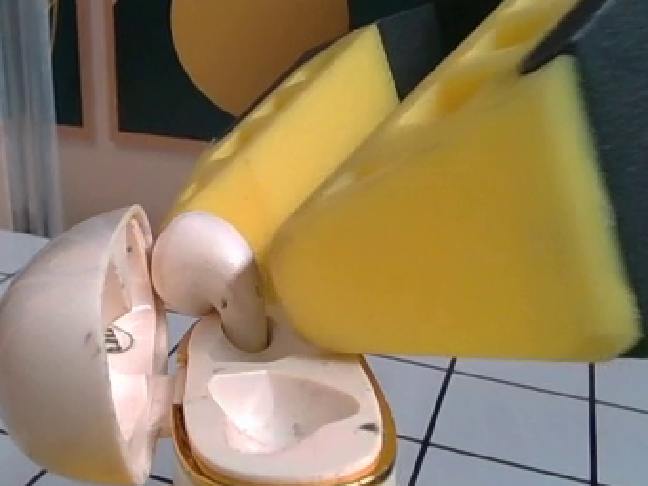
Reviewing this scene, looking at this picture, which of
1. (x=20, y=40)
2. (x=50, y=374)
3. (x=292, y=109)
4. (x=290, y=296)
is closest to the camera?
(x=50, y=374)

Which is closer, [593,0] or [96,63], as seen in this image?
[593,0]

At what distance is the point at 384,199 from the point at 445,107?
0.016 meters

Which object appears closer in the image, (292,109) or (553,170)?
(553,170)

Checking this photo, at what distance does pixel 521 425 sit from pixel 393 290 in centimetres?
45.5

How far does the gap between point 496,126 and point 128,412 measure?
0.049 metres

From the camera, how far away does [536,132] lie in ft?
0.262

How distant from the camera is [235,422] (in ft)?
0.261

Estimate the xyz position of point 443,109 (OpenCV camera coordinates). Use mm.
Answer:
(14, -16, 94)

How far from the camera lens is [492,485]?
448 millimetres

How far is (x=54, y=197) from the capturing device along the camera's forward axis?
0.816 metres

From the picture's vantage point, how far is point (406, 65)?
0.150 metres

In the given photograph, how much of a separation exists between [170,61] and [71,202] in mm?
204

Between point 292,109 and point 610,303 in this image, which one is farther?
point 292,109

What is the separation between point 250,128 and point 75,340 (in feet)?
0.256

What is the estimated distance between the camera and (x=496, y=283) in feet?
0.279

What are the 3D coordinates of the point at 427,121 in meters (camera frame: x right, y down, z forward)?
(0.012, -0.015, 0.094)

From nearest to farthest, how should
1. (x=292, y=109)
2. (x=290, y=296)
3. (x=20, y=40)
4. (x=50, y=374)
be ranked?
1. (x=50, y=374)
2. (x=290, y=296)
3. (x=292, y=109)
4. (x=20, y=40)

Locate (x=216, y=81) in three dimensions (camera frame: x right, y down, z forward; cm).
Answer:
(-10.6, -15.8, 73.4)

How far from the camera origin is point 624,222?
84 millimetres

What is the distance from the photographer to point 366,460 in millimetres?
68

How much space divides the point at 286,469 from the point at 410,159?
3.7cm

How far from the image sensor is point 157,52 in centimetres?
74.1
